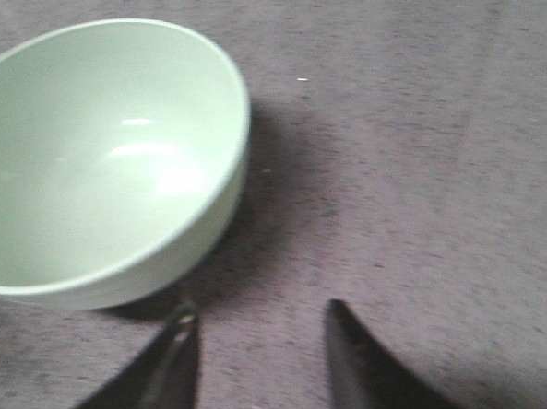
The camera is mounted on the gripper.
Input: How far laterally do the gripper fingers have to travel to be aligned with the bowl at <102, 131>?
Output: left by 11.2 cm
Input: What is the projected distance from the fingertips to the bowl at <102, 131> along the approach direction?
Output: 24.3 cm
